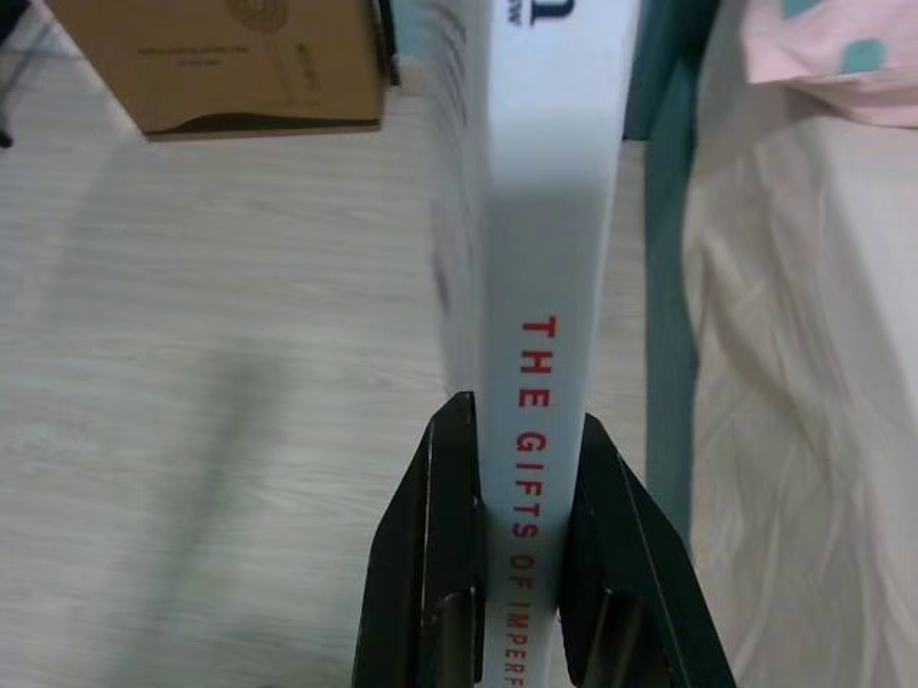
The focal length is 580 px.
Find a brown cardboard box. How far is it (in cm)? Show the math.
Location: (195, 68)
Opposite edges: (96, 68), (380, 68)
Span in pixels = 380 - 96 = 284 px
Physical span ≈ 42.2 cm
Distance = focal length * physical span / span in pixels = 580 * 42.2 / 284 = 86.2 cm
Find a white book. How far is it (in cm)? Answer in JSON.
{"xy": [527, 75], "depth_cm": 5.4}
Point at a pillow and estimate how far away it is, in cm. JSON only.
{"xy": [842, 50], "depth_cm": 38.4}
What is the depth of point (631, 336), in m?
0.820
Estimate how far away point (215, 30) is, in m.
0.814
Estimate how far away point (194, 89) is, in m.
0.903
